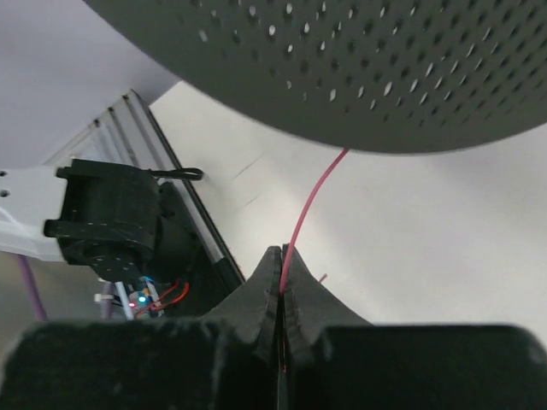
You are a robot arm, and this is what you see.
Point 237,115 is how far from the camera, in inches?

approx. 17.9 in

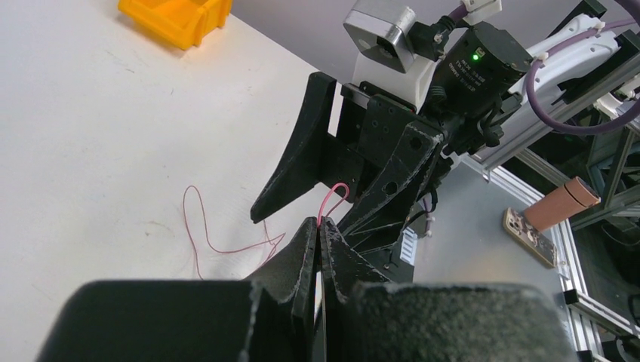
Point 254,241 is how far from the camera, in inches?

approx. 17.4 in

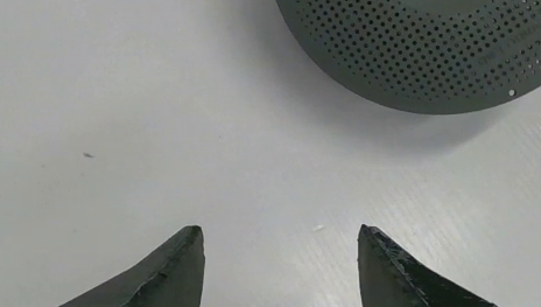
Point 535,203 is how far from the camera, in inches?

approx. 12.8 in

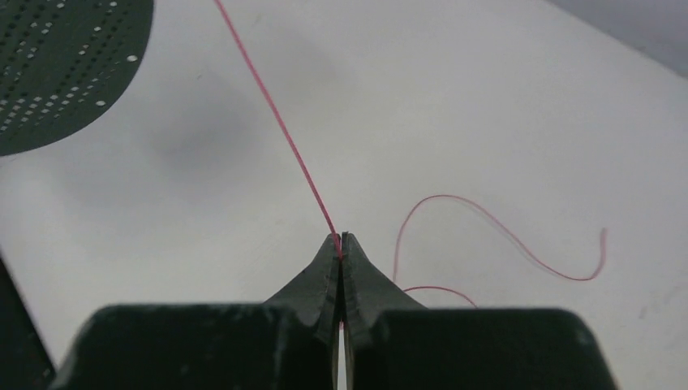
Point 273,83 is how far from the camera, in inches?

approx. 16.8 in

